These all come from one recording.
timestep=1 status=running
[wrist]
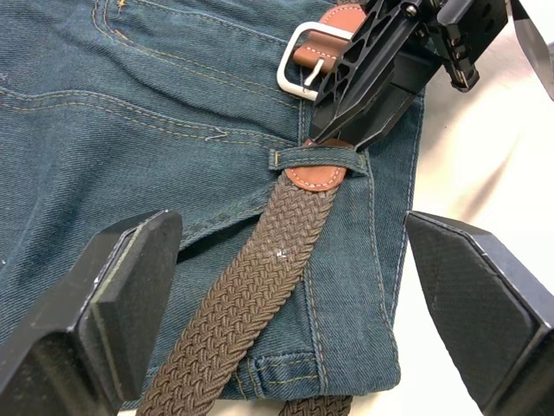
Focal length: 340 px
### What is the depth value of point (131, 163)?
16.9 cm

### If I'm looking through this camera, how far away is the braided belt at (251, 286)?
14.6 cm

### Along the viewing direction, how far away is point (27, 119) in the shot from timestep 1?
17.4 cm

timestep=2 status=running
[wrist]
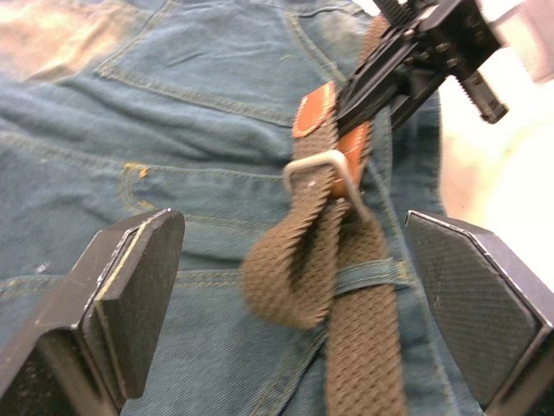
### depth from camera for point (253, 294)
14.7 cm

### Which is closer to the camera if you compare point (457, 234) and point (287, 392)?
point (457, 234)

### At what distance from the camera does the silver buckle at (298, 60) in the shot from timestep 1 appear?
19.5 cm

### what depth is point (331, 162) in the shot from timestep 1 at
17.3 cm

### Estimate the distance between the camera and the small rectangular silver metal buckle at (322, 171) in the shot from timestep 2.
17.5 cm

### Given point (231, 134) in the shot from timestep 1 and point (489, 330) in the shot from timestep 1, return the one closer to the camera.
point (489, 330) in the shot from timestep 1

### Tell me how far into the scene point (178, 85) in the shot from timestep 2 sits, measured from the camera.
26.4 cm

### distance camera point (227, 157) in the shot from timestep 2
23.6 cm

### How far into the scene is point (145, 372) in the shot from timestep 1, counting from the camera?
7.3 cm

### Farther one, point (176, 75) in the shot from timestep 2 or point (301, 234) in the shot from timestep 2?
point (176, 75) in the shot from timestep 2

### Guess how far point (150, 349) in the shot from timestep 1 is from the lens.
7.7 cm

